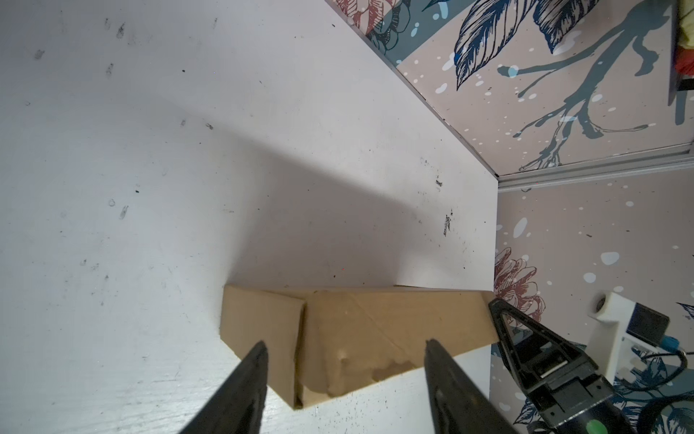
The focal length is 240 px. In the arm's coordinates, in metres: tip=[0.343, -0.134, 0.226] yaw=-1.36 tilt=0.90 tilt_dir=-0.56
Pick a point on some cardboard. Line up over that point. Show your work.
Cardboard: pixel (343, 338)
Going straight down, the gripper lands at: (211, 285)
Error right in the image ≈ 0.031 m
Error up in the image ≈ -0.012 m
Image right, in the arm's axes = (cos(yaw), sin(yaw)) = (cos(-1.36), sin(-1.36)) = (0.209, -0.978)
Image up, in the arm's axes = (-sin(yaw), cos(yaw)) = (0.978, 0.209)
Move = error right × image right + error up × image up = 0.031 × (0.209, -0.978) + (-0.012) × (0.978, 0.209) = (-0.005, -0.033) m
Goal = tip + move = (0.343, -0.134) + (-0.005, -0.033) = (0.338, -0.167) m
Length of the move = √((-0.005)² + (-0.033)²) = 0.033 m
Lined up before the move (within 0.02 m)? 0.033 ≥ 0.02, so no
